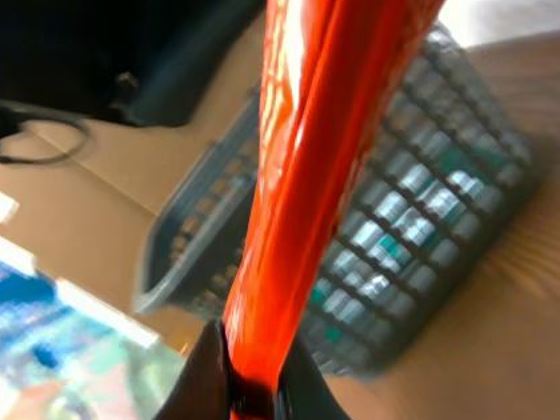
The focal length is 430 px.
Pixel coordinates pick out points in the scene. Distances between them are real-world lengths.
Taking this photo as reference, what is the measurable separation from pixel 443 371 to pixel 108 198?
2.098ft

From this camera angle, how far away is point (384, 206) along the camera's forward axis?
0.433 metres

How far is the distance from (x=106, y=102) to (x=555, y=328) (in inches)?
16.32

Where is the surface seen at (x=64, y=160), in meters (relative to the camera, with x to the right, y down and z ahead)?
(-0.405, -0.093, 0.777)

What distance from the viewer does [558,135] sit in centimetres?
52.3

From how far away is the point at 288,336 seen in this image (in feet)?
0.236

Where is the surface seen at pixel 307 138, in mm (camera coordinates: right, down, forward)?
(3, -9, 56)

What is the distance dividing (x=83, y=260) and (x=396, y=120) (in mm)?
670

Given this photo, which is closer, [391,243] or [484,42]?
[391,243]

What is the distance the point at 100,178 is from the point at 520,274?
0.691 m

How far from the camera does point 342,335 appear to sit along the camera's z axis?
0.469 m

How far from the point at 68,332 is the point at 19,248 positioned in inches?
7.74

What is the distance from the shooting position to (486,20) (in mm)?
735

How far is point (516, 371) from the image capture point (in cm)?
39.8

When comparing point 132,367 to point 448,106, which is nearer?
point 448,106

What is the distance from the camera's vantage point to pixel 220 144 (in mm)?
689

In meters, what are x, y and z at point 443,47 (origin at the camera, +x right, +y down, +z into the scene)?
(0.150, -0.150, 0.407)

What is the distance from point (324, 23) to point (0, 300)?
37.05 inches

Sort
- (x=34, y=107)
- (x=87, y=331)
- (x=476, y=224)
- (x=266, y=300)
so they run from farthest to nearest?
(x=87, y=331), (x=476, y=224), (x=34, y=107), (x=266, y=300)

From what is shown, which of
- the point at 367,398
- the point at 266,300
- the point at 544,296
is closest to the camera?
the point at 266,300

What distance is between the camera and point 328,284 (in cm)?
44.4

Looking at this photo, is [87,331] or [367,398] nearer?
[367,398]

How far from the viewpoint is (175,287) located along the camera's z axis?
1.256 feet
